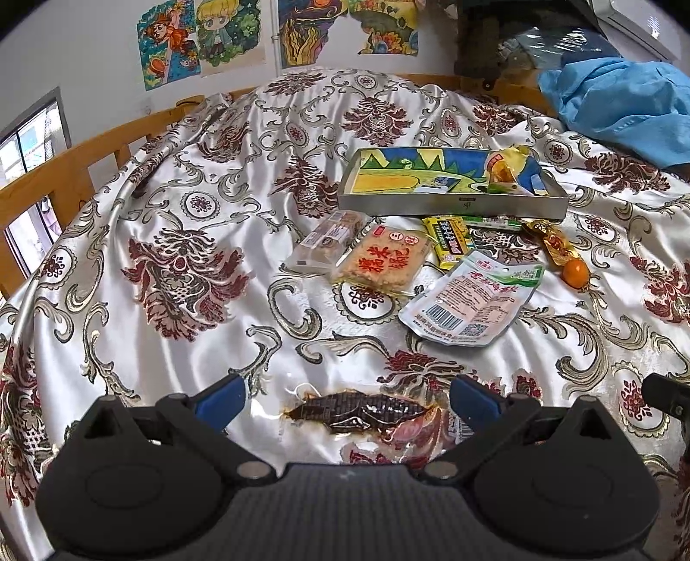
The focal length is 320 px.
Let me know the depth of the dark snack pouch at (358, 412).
7.7 inches
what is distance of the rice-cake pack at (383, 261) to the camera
13.2 inches
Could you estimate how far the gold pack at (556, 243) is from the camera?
13.7 inches
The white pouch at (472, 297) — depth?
11.8 inches
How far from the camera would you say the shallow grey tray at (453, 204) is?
16.5 inches
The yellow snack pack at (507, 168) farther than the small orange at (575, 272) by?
5.2 inches
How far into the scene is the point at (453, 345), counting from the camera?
10.2 inches
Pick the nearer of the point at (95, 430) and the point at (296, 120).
The point at (95, 430)
